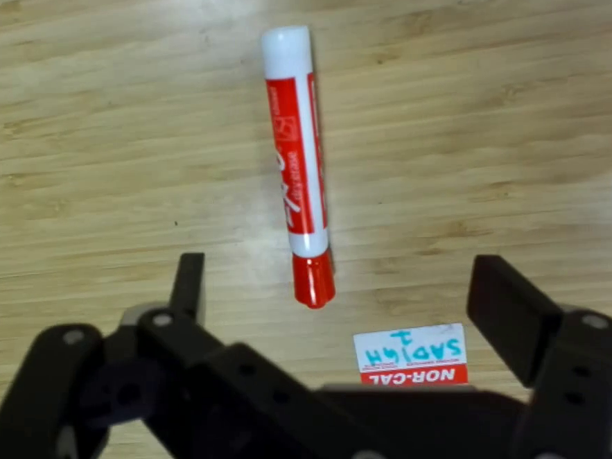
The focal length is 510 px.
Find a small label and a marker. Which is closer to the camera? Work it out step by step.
Small label: pixel (407, 357), depth ≈ 25.7 cm
Marker: pixel (287, 62), depth ≈ 18.7 cm
Compare the depths: 18.7 < 25.7
Answer: marker
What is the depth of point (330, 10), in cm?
19.3
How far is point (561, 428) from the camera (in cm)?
7.6
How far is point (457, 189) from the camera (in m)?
0.216
